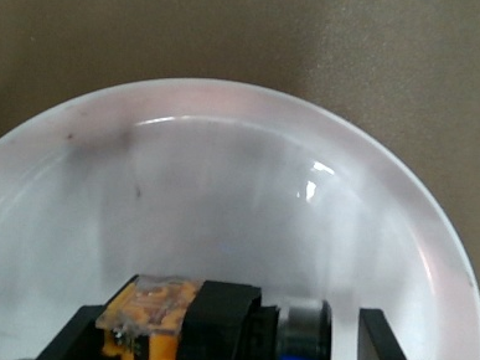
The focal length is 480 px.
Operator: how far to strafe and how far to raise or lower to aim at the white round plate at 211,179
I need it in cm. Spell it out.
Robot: One centimetre left, five centimetres up
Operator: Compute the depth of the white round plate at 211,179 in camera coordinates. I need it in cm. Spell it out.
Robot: Sixteen centimetres
